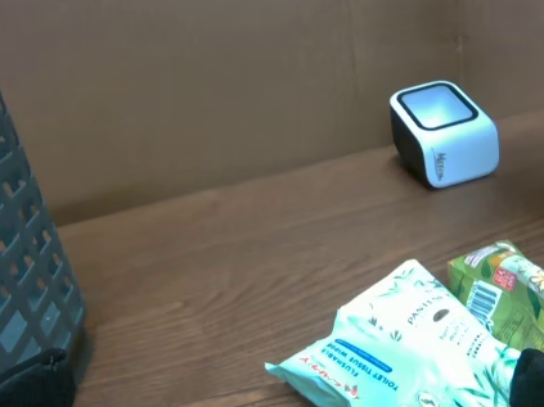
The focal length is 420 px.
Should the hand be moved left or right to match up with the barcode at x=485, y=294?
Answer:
Right
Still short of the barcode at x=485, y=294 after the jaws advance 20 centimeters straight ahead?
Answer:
No
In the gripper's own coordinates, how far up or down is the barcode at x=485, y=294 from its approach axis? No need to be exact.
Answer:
Down by 10 centimeters
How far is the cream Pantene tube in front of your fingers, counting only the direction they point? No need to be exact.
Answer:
Approx. 17 centimeters
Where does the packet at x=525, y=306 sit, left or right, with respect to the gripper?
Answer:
Right
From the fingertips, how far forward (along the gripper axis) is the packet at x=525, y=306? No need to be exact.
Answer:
Approx. 14 centimeters
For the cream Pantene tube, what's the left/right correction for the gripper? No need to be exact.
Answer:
Right by 9 centimeters
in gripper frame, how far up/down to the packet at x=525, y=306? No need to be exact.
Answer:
Down by 9 centimeters
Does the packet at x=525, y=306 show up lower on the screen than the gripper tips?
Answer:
No
